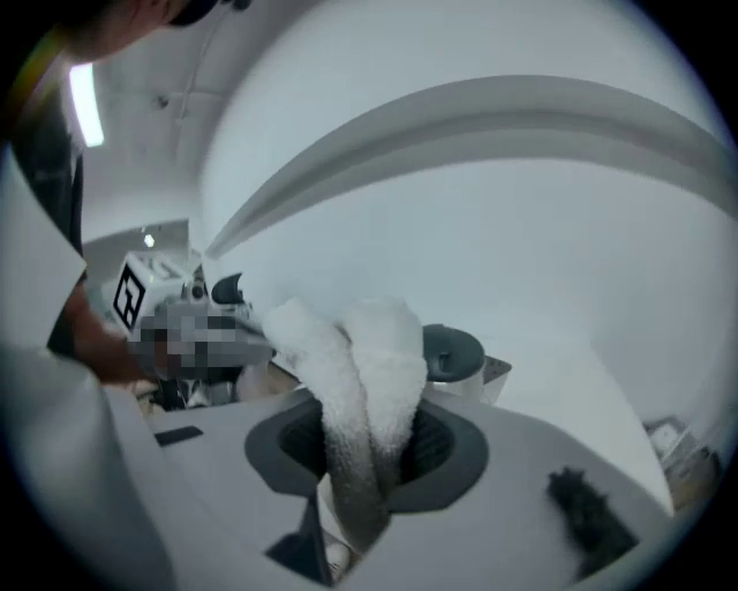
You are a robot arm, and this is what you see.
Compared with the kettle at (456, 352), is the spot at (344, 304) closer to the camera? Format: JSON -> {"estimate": false}
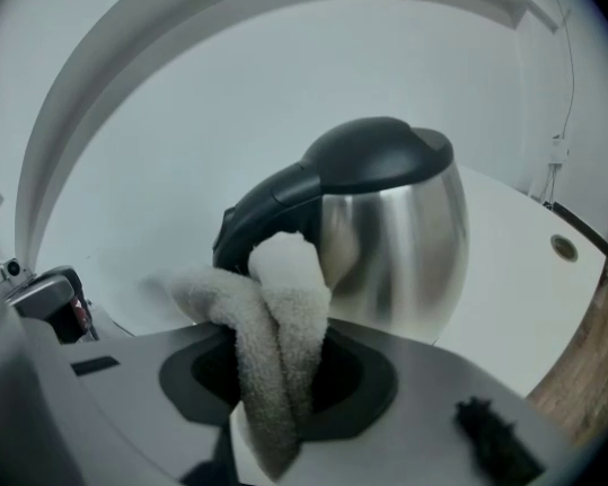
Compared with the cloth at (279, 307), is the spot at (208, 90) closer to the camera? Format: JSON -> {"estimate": false}
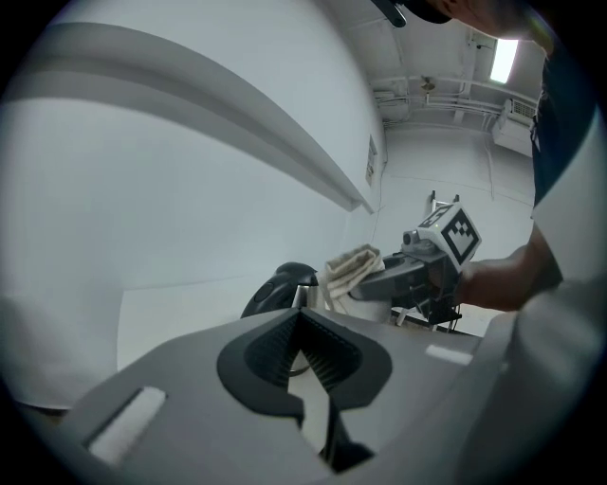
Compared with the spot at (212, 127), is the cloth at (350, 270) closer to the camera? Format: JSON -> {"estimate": true}
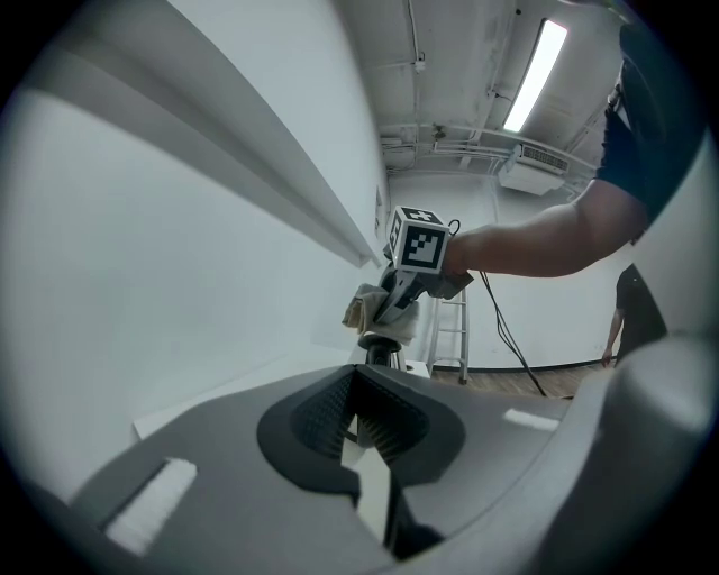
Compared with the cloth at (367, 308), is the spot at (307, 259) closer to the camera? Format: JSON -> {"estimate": false}
